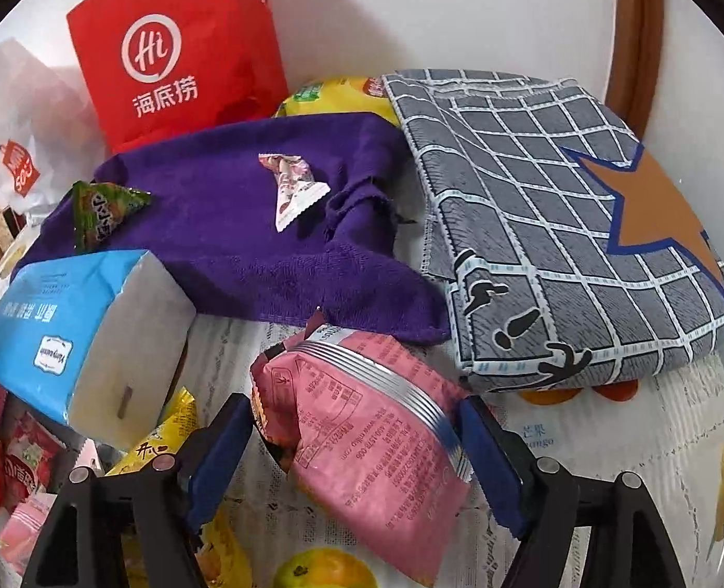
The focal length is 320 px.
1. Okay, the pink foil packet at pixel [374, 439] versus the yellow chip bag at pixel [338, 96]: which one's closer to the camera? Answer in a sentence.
In this photo, of the pink foil packet at pixel [374, 439] and the yellow chip bag at pixel [338, 96], the one closer to the camera is the pink foil packet.
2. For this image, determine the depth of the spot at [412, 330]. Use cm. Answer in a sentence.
The distance between the lens and the spot at [412, 330] is 14.6 cm.
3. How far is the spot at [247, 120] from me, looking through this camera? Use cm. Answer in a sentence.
Seen from the camera, the spot at [247, 120] lies at a depth of 28.1 cm.
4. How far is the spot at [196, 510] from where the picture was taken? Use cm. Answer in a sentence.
In camera coordinates, the spot at [196, 510] has a depth of 5.6 cm.
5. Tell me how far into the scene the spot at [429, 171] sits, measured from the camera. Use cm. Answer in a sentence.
Looking through the camera, the spot at [429, 171] is about 15.8 cm away.
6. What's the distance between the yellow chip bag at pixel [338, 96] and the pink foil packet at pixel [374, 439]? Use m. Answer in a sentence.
The Euclidean distance from the yellow chip bag at pixel [338, 96] to the pink foil packet at pixel [374, 439] measures 0.318 m.
